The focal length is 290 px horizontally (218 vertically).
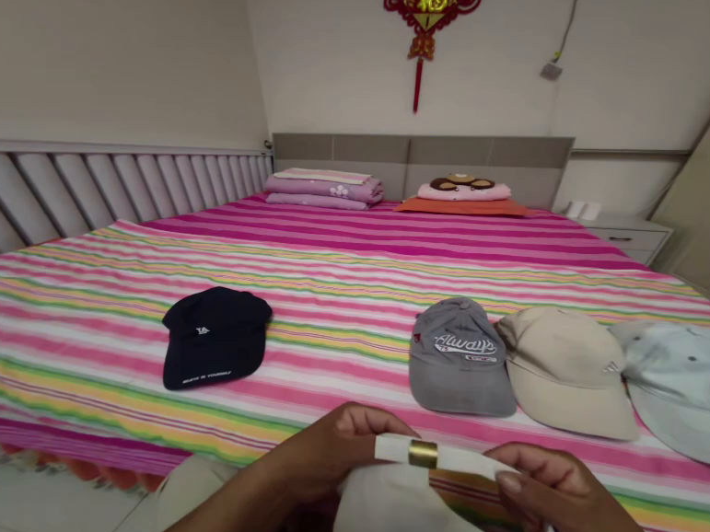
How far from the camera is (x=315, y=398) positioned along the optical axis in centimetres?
43.4

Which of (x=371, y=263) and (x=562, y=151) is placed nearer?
(x=371, y=263)

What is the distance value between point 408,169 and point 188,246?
5.224 ft

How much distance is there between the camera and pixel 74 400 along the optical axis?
457 millimetres

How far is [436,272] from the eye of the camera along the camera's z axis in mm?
855

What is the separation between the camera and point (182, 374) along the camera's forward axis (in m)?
0.468

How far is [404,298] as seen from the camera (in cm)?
69.1

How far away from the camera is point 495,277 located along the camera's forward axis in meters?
0.805

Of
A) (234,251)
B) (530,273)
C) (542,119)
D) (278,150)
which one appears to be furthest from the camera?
(278,150)

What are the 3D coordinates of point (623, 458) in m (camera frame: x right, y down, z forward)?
(0.332, 0.315, 0.334)

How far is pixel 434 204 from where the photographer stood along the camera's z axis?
164.9 cm

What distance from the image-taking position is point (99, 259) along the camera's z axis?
0.944m

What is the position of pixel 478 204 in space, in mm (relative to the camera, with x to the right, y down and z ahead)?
(700, -460, 1594)

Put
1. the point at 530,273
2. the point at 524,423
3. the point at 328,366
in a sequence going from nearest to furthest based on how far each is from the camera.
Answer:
the point at 524,423 → the point at 328,366 → the point at 530,273

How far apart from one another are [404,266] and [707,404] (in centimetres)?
66.6

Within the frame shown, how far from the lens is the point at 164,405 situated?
43.7 cm

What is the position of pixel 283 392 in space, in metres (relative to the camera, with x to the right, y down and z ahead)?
(-0.107, 0.254, 0.444)

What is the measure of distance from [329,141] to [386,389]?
7.063 feet

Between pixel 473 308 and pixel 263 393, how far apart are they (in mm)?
377

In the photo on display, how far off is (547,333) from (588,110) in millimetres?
2070

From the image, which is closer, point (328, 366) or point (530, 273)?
point (328, 366)

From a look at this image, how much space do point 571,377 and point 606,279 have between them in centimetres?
60.0
